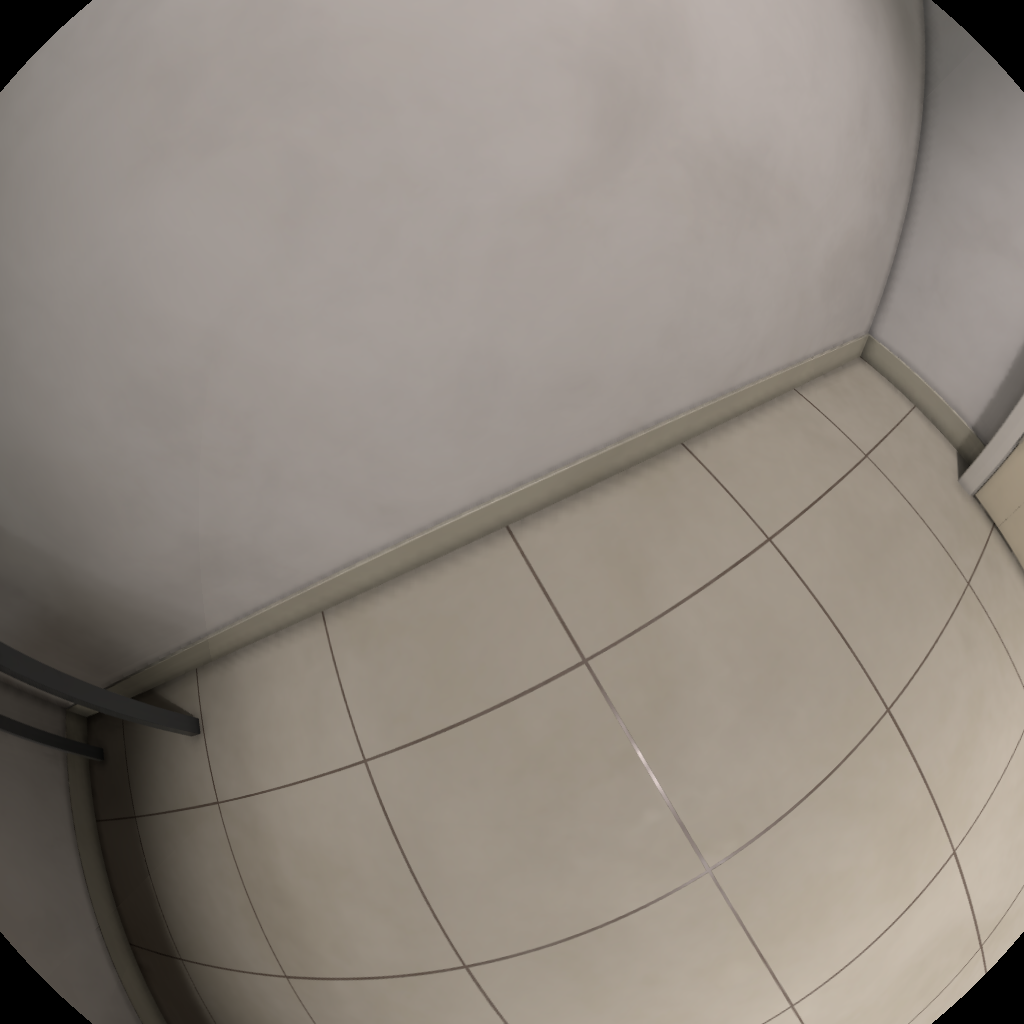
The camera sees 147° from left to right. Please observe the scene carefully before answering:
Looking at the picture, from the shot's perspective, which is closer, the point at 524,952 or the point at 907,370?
the point at 524,952

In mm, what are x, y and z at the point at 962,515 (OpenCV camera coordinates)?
(1013, 8, 479)

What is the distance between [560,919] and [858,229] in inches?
49.61

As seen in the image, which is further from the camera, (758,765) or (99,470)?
(758,765)

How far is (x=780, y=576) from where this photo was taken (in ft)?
1.769

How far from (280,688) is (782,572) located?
88.2cm

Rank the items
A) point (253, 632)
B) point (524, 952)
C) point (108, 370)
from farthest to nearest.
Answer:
point (253, 632), point (524, 952), point (108, 370)

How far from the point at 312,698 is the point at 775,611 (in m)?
0.765

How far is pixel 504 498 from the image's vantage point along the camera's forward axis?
0.622m

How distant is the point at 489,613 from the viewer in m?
0.604

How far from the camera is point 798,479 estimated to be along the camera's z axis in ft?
2.044

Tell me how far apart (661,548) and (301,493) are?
535mm

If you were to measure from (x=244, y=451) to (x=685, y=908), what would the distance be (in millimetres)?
803

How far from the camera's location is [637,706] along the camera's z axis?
1.602 ft

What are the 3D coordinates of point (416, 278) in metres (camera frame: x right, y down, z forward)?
(-0.089, -0.218, 0.322)

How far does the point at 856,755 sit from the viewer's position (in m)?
0.355

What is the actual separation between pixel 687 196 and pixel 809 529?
563 mm

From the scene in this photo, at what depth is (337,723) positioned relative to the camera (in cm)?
53.8

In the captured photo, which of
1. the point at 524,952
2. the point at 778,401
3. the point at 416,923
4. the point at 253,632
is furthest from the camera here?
the point at 778,401

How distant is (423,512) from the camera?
22.88 inches

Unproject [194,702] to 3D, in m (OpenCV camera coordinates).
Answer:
(-0.665, 0.399, 0.581)

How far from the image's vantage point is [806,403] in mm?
716

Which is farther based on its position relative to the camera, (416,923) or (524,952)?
(416,923)
